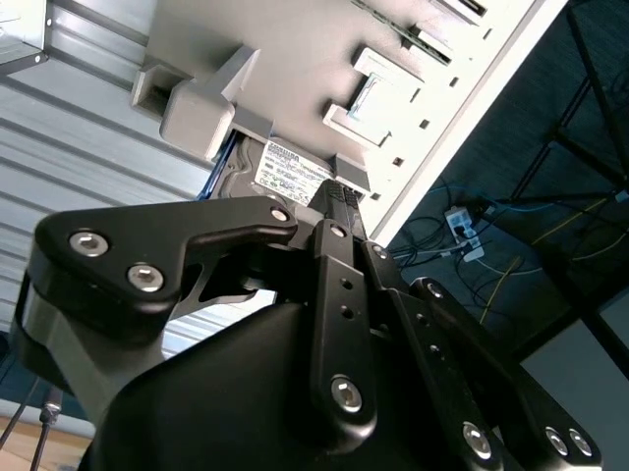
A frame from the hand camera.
In this image, point (427,193) is behind point (346,420) by roughly 1238 millimeters.
In this image, point (551,62) is behind point (308,298) by roughly 961 millimeters.
In this image, point (407,240) is behind point (145,194) by roughly 1031 millimeters.
Relative to the camera, point (194,17) sits at a depth of 283 millimeters.
